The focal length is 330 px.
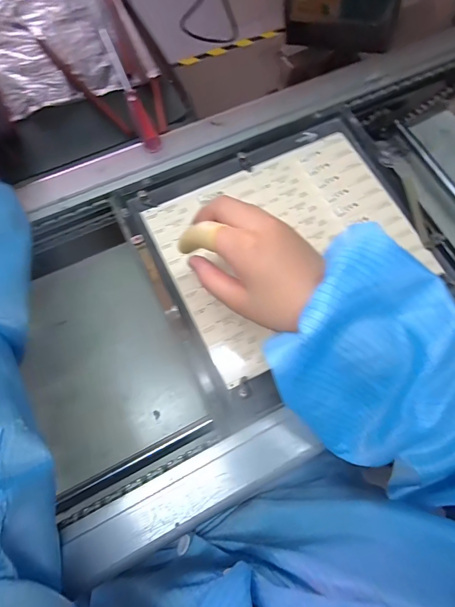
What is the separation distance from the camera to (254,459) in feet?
0.954

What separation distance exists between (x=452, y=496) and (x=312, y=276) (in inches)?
7.92

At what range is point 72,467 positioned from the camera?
1.360ft

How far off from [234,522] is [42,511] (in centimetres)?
20.4

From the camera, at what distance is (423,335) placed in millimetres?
222

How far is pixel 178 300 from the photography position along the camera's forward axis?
1.107 ft

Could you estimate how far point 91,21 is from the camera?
17.52 inches

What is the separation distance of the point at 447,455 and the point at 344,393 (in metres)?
0.095

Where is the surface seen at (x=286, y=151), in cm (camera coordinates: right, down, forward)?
(7.1, -18.4, 40.1)

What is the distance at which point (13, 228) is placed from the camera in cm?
28.1

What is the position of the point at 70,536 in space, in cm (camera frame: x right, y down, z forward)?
(-12.5, 18.6, 26.6)

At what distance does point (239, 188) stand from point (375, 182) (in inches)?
6.27

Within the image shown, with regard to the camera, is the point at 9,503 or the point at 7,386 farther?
the point at 7,386

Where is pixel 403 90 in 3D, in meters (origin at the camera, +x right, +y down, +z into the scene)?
(0.237, -0.286, 0.446)

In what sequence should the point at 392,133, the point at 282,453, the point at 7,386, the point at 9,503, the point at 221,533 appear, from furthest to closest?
the point at 392,133 → the point at 221,533 → the point at 282,453 → the point at 7,386 → the point at 9,503

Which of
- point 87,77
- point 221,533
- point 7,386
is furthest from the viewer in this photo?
point 87,77

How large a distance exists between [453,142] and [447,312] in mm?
481

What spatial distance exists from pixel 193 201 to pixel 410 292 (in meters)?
0.245

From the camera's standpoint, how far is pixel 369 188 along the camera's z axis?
1.263 ft

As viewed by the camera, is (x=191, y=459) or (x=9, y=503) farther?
(x=191, y=459)

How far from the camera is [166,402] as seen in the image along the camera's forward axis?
0.408 m

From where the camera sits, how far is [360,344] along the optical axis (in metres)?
0.227
